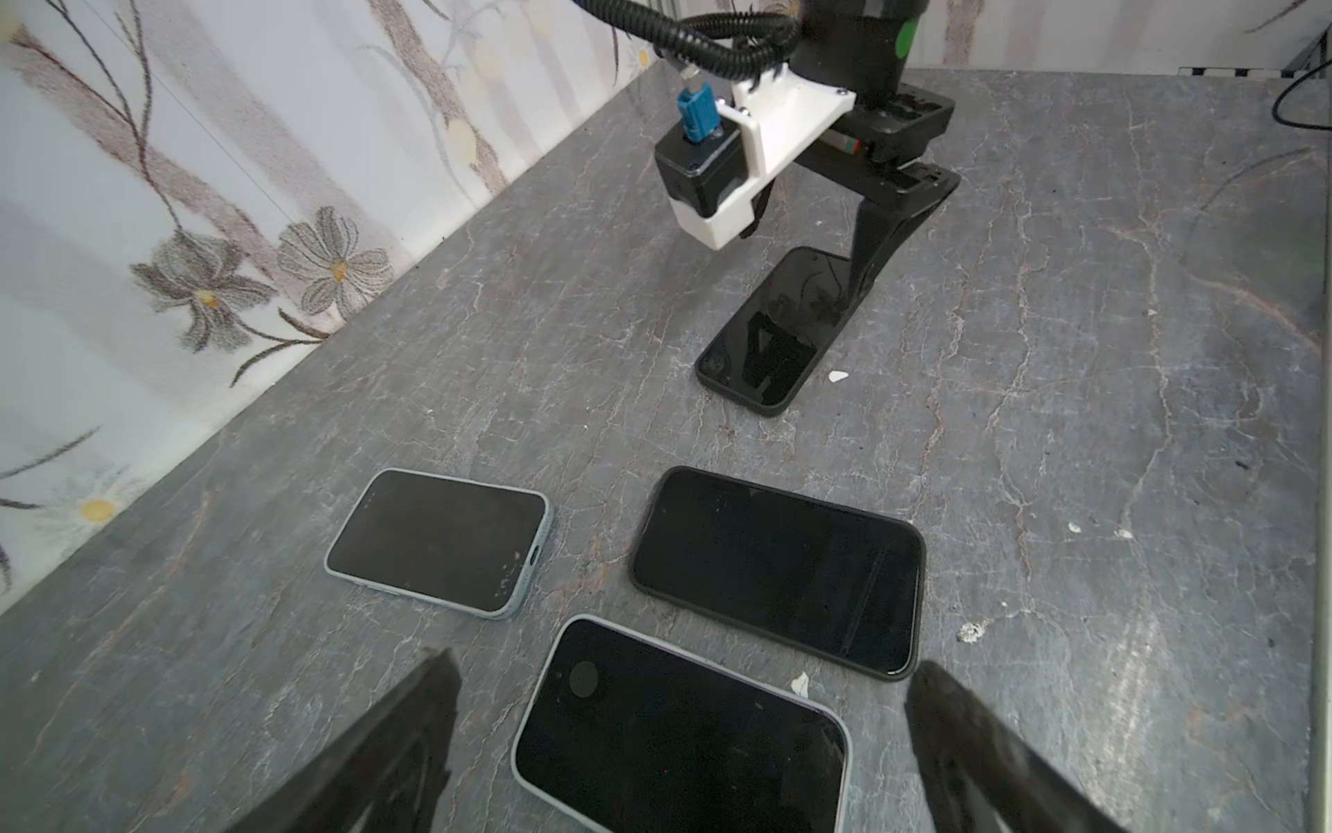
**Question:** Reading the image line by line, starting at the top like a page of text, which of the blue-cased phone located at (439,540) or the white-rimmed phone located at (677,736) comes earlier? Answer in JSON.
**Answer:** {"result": "the blue-cased phone"}

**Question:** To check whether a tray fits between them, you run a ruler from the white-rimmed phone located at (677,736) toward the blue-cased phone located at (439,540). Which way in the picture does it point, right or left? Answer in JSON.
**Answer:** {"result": "left"}

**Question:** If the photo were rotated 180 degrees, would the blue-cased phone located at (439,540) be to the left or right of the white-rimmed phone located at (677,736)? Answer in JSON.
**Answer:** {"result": "right"}

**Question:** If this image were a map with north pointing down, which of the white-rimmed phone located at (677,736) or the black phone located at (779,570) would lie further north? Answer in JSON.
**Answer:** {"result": "the white-rimmed phone"}

